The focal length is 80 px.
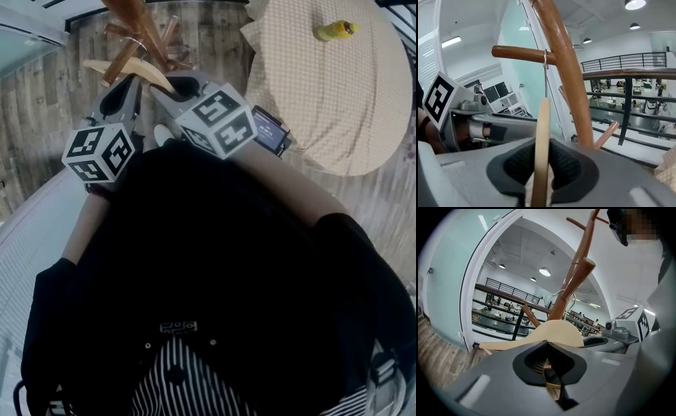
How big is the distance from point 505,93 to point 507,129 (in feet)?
10.089

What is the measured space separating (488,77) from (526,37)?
2.968 m

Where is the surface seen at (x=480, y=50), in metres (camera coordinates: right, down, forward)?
(-2.667, -2.073, 2.492)

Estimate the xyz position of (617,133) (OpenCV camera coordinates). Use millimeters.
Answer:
(928, 408, 916)

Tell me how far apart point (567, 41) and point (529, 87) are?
1.476 m

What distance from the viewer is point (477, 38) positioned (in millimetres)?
2174

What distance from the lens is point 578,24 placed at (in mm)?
3524

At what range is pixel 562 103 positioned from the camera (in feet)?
3.635

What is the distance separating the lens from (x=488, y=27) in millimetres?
1959

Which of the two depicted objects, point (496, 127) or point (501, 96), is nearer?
point (496, 127)

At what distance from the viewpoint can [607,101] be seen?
616.9cm

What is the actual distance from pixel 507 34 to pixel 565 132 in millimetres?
2093

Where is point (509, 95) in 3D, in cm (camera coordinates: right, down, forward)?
(-131.0, -28.1, 279.5)

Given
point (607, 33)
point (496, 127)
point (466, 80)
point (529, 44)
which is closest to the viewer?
point (496, 127)

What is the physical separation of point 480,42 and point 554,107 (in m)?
3.916

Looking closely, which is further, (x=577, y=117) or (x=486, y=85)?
(x=486, y=85)

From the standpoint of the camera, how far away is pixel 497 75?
122.47 inches

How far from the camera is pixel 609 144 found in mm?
953

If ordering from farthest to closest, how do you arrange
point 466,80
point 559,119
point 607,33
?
point 607,33 → point 466,80 → point 559,119

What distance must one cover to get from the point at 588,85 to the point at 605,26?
5.066 meters

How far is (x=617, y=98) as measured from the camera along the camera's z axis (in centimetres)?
581.4

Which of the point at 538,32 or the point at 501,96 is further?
the point at 501,96

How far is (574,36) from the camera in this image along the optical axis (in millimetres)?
3369
